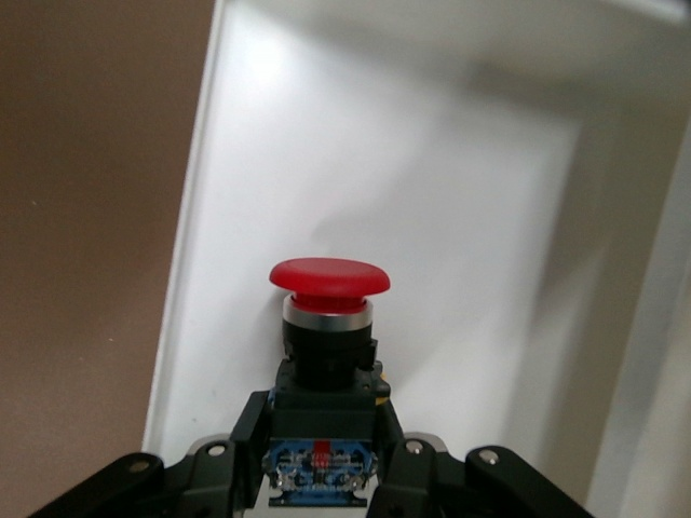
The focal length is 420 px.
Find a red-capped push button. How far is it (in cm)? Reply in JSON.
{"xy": [329, 285], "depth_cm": 12.8}
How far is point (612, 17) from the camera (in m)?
0.155
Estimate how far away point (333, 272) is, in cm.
13.4
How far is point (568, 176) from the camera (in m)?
0.181
